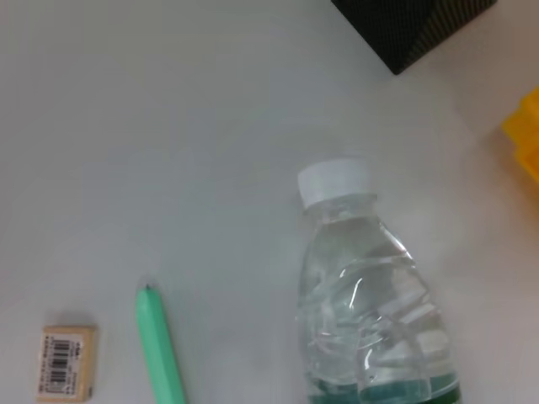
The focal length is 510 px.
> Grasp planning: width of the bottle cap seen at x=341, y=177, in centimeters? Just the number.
1.9
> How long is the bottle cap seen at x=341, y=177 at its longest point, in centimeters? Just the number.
3.5
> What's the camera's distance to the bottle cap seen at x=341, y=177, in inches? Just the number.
9.9
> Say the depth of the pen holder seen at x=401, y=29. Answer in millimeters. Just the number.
228
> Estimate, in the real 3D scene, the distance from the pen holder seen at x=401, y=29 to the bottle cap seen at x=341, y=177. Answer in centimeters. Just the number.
7.2
